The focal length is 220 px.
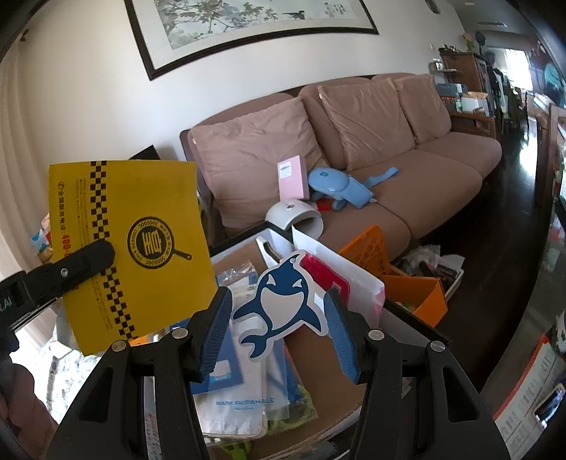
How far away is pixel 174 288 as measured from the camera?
5.72 inches

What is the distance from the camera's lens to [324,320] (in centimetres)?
11.5

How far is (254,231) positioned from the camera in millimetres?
383

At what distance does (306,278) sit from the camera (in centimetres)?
13.2

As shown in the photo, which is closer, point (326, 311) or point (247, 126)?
point (326, 311)

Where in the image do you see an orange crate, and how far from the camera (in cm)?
[406, 283], 49.2 cm

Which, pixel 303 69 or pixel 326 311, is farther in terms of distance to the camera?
pixel 303 69

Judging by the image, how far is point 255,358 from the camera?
10.7cm

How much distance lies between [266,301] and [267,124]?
3.062 feet

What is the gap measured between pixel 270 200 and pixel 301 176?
6.33 inches

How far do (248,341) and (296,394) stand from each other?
2.86 inches

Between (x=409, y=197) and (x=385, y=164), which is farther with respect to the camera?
(x=385, y=164)

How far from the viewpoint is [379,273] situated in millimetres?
621

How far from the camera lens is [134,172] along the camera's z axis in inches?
5.08

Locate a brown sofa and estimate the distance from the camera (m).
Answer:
(406, 166), 0.888 m

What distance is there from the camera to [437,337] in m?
0.128

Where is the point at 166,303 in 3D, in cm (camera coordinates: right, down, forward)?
(-7.9, 5.0, 13.8)

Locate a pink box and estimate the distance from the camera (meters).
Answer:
(291, 176), 0.817 meters

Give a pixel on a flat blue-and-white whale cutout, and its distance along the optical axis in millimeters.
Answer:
(279, 304), 123 millimeters

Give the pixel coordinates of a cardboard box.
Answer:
(332, 421)

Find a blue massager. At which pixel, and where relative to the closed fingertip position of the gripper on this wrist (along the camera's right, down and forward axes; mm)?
[336, 187], offset (211, -202, 613)

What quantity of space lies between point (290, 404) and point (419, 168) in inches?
41.77

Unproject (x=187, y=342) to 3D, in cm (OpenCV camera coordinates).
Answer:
(-3.3, 4.0, 6.9)
